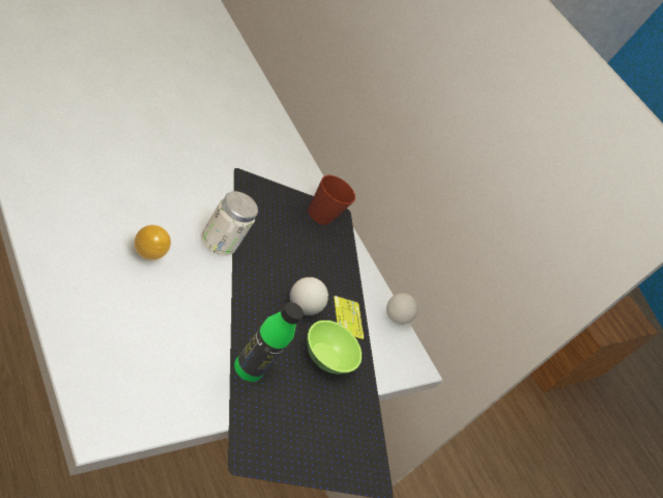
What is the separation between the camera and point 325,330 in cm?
122.0

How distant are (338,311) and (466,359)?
0.528 meters

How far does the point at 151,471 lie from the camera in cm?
188.2

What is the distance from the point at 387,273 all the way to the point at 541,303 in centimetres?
47.8

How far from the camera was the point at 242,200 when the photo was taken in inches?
47.30

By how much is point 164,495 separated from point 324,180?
983mm

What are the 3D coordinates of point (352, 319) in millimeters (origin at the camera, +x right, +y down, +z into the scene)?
(39, 130, 1304)

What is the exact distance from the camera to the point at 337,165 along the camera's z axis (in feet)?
6.681

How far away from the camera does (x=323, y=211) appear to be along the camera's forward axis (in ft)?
4.656

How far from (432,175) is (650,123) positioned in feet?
1.848

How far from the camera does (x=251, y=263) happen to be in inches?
49.86

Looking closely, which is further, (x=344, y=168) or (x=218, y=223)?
(x=344, y=168)

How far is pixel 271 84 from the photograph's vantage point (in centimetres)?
226.8

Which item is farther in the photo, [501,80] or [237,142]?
[501,80]

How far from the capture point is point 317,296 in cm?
120.5

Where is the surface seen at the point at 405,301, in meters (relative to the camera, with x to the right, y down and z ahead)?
(0.140, 0.099, 1.325)

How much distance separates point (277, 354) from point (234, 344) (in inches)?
4.06

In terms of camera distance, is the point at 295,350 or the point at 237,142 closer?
the point at 295,350

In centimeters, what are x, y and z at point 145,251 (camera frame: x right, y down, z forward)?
(-29.1, 0.4, 111.6)

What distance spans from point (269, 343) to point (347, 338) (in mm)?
228

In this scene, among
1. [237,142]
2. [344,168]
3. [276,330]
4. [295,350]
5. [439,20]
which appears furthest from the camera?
[344,168]

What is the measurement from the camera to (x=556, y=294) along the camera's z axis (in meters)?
1.500

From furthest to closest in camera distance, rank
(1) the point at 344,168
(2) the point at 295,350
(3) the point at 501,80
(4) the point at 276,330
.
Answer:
(1) the point at 344,168 > (3) the point at 501,80 > (2) the point at 295,350 > (4) the point at 276,330
